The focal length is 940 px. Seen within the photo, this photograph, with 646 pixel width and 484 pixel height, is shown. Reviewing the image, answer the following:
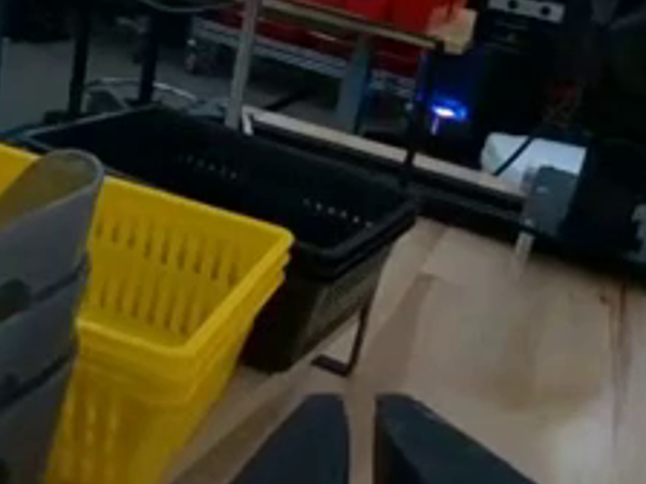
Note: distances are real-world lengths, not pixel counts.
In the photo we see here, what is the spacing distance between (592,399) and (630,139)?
0.252 meters

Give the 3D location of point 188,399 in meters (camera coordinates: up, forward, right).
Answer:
(-0.045, 0.266, -0.039)

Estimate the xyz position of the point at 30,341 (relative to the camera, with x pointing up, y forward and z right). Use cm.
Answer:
(-2.1, 19.7, -6.3)

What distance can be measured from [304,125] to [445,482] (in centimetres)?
84.3

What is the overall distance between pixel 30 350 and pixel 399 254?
496 mm

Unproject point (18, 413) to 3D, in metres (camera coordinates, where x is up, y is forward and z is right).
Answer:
(-0.038, 0.203, -0.068)

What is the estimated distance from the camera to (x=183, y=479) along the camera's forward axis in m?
0.348

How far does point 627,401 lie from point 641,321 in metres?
0.130

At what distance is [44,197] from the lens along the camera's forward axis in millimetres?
209

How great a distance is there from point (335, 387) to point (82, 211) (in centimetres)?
30.3

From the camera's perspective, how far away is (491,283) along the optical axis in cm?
66.2

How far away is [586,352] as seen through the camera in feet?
1.923

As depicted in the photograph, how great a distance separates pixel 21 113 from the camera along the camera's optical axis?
320.1 cm

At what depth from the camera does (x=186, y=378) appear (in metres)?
0.257

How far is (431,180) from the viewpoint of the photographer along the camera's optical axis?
807mm

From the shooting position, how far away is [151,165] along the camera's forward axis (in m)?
0.479

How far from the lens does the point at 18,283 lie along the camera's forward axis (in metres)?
0.184
